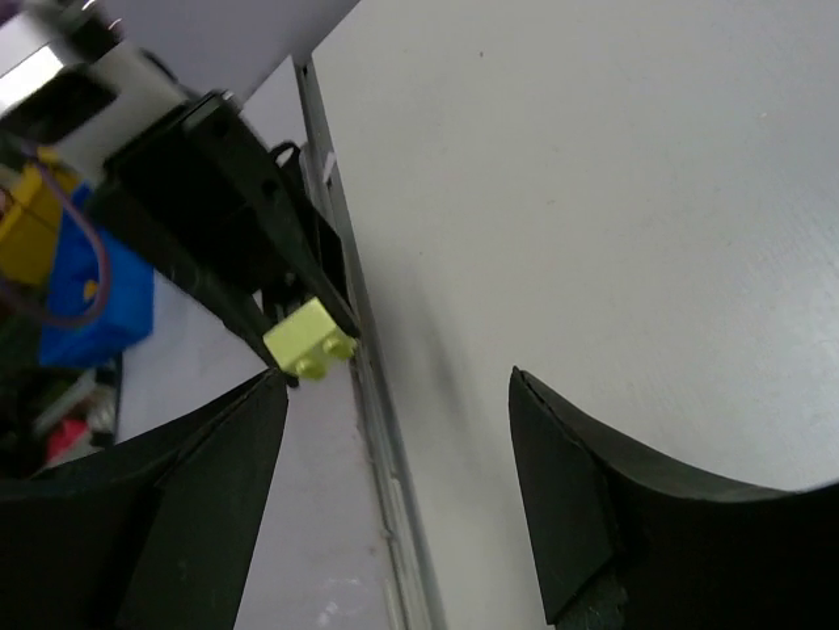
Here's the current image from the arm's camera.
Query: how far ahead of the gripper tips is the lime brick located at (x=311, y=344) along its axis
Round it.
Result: 6 centimetres
